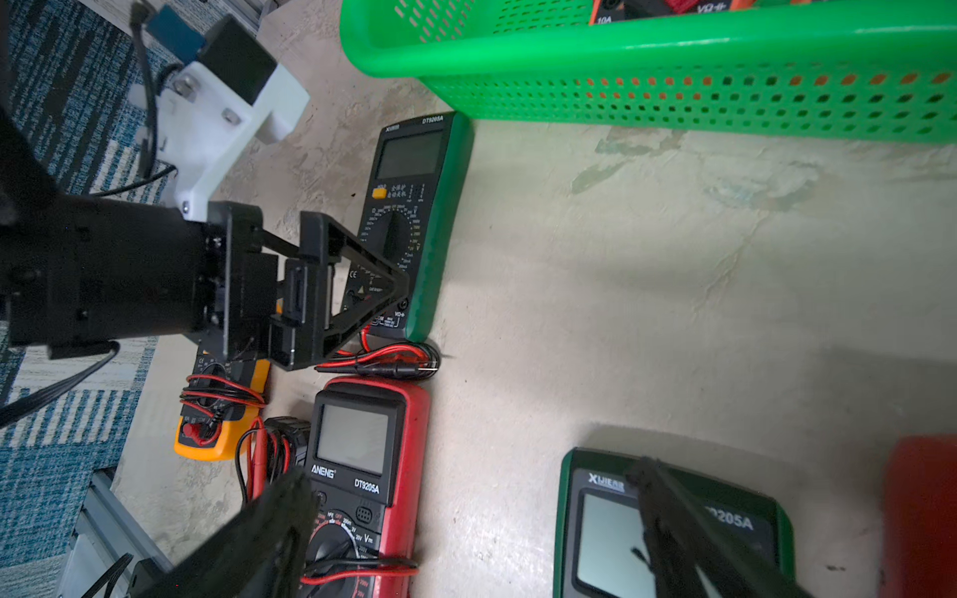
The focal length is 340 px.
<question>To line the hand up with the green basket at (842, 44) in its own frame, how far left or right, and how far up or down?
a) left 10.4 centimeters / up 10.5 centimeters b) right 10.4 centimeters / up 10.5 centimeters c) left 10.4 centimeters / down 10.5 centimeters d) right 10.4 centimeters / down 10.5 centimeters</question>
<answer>b</answer>
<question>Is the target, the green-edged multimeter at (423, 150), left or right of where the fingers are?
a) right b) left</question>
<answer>b</answer>
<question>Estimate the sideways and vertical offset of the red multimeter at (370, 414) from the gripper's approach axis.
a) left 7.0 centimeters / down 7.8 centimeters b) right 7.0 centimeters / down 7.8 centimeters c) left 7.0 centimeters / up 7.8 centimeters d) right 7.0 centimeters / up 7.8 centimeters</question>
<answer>a</answer>
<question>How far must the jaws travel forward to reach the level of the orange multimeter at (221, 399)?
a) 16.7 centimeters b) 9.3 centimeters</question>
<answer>a</answer>
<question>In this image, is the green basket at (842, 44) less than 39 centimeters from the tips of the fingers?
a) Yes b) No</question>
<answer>a</answer>
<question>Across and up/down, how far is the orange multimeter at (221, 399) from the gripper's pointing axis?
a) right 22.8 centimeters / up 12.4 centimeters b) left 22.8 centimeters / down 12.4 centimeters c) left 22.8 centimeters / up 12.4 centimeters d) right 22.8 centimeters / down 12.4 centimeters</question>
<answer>b</answer>
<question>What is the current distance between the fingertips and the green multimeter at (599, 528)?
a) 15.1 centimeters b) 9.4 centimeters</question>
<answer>b</answer>
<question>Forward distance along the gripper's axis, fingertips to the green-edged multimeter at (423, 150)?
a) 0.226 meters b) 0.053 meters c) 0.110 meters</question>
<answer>a</answer>
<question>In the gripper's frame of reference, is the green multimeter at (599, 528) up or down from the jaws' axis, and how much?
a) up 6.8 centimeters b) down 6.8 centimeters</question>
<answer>b</answer>
